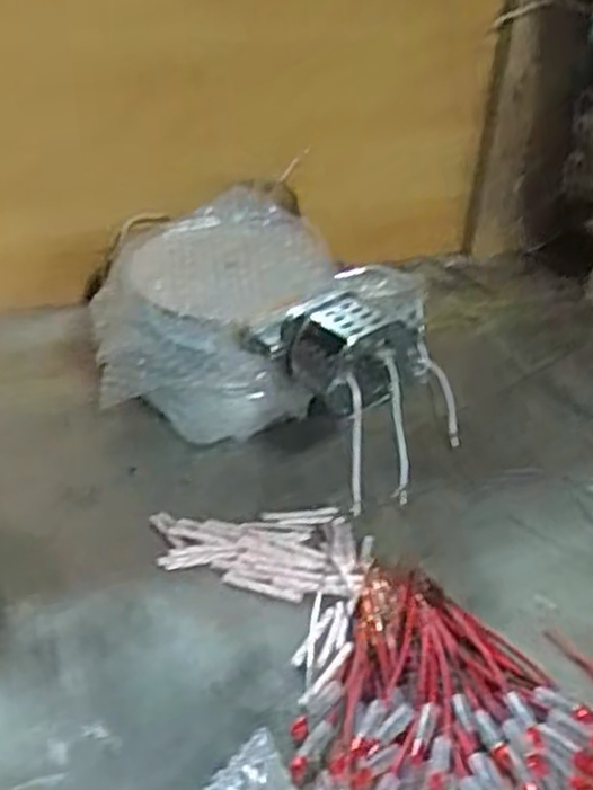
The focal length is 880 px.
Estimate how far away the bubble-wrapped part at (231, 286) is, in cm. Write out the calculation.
Edges: (89, 314), (422, 314)
True size ≈ 19.9 cm
Size in the image = 422 − 89 = 333 px
Depth = focal length × true size ÷ size in the image = 880 × 19.9 ÷ 333 = 52.6 cm
